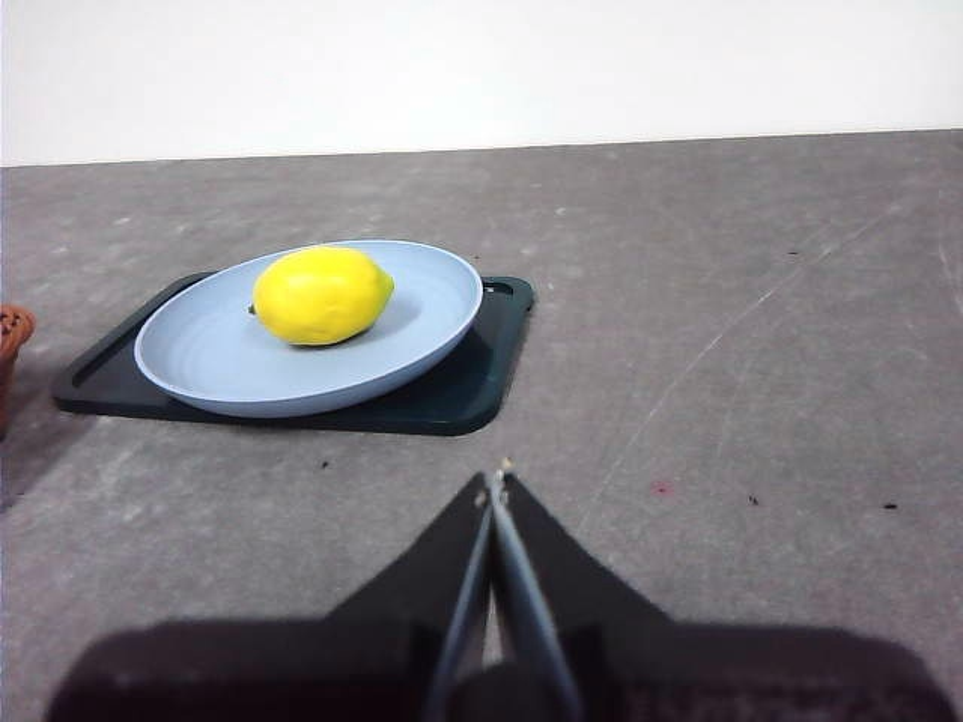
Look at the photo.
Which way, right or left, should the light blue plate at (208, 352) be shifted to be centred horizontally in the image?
right
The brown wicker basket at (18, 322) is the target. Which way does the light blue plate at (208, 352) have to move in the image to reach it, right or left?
left
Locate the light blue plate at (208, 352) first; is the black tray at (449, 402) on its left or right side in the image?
right
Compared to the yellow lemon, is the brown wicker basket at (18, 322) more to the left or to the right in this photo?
left
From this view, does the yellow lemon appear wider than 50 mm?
yes
